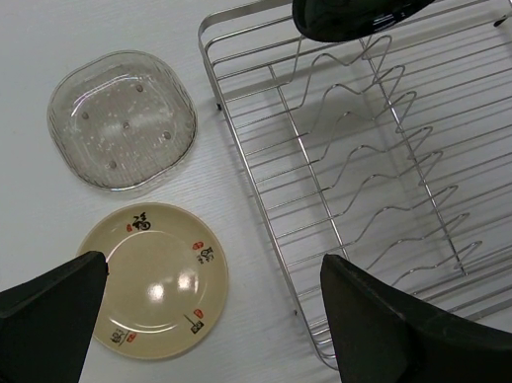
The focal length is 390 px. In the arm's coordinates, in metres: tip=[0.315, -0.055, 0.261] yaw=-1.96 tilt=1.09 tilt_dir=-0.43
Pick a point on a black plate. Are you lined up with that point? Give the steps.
Black plate: pixel (334, 10)
Spot straight below the gripper: (200, 284)
Offset right in the picture ≈ 0.095 m
Offset up in the picture ≈ 0.198 m
Picture right, in the arm's axes = (cos(yaw), sin(yaw)) = (cos(-1.96), sin(-1.96)) = (-0.379, -0.925)
Picture up, in the arm's axes = (-sin(yaw), cos(yaw)) = (0.925, -0.379)
Move = offset right * picture right + offset up * picture up = 0.095 * (-0.379, -0.925) + 0.198 * (0.925, -0.379) = (0.147, -0.163) m
Target = tip + move = (0.315, -0.055) + (0.147, -0.163) = (0.462, -0.218) m
Distance to move = sqrt(0.147^2 + (-0.163)^2) = 0.219 m
Lined up (within 0.02 m)? 0.219 >= 0.02, so no
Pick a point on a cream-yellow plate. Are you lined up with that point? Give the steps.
Cream-yellow plate: pixel (167, 281)
Spot straight below the gripper: (200, 284)
Offset right in the picture ≈ -0.033 m
Offset up in the picture ≈ 0.003 m
Picture right, in the arm's axes = (cos(yaw), sin(yaw)) = (cos(-1.96), sin(-1.96)) = (-0.379, -0.925)
Picture up, in the arm's axes = (-sin(yaw), cos(yaw)) = (0.925, -0.379)
Move = offset right * picture right + offset up * picture up = -0.033 * (-0.379, -0.925) + 0.003 * (0.925, -0.379) = (0.015, 0.029) m
Target = tip + move = (0.315, -0.055) + (0.015, 0.029) = (0.330, -0.026) m
Distance to move = sqrt(0.015^2 + 0.029^2) = 0.033 m
Lined up (within 0.02 m)? 0.033 >= 0.02, so no
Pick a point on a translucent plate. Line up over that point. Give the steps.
Translucent plate: pixel (121, 114)
Spot straight below the gripper: (200, 284)
Offset right in the picture ≈ -0.088 m
Offset up in the picture ≈ 0.180 m
Picture right, in the arm's axes = (cos(yaw), sin(yaw)) = (cos(-1.96), sin(-1.96)) = (-0.379, -0.925)
Picture up, in the arm's axes = (-sin(yaw), cos(yaw)) = (0.925, -0.379)
Move = offset right * picture right + offset up * picture up = -0.088 * (-0.379, -0.925) + 0.180 * (0.925, -0.379) = (0.200, 0.013) m
Target = tip + move = (0.315, -0.055) + (0.200, 0.013) = (0.515, -0.042) m
Distance to move = sqrt(0.200^2 + 0.013^2) = 0.200 m
Lined up to begin with (within 0.02 m)? 0.200 >= 0.02, so no
